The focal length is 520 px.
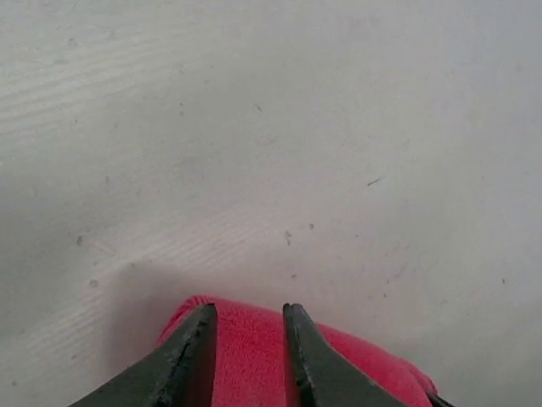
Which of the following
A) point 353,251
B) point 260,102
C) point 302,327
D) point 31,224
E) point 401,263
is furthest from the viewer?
point 401,263

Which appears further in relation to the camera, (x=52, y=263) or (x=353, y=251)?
(x=353, y=251)

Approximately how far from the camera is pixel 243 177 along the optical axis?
250 millimetres

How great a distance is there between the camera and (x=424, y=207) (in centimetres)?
31.5

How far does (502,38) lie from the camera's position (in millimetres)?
345

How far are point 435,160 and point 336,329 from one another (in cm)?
12.2

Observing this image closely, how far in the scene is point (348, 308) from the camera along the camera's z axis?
288mm

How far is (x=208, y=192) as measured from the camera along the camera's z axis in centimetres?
24.1

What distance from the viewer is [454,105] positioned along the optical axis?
12.75 inches

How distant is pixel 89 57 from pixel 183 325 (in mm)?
133

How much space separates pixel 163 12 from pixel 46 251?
0.362 ft

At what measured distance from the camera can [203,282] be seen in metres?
0.242

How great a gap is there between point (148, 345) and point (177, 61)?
0.125 m

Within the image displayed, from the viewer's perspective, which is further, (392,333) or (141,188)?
(392,333)

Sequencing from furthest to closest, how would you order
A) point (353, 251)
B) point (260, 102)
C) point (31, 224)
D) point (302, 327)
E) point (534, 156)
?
point (534, 156) → point (353, 251) → point (260, 102) → point (31, 224) → point (302, 327)

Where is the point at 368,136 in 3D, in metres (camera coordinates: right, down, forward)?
(0.054, -0.037, 0.289)

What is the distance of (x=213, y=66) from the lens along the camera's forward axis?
0.785ft

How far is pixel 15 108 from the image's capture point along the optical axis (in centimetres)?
19.8

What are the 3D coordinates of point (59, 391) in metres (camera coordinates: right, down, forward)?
(-0.086, 0.077, 0.211)

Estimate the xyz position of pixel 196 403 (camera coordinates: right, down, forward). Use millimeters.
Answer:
(-15, 42, 107)

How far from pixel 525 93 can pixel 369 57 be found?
14.4cm

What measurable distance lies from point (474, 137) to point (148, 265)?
0.225 m
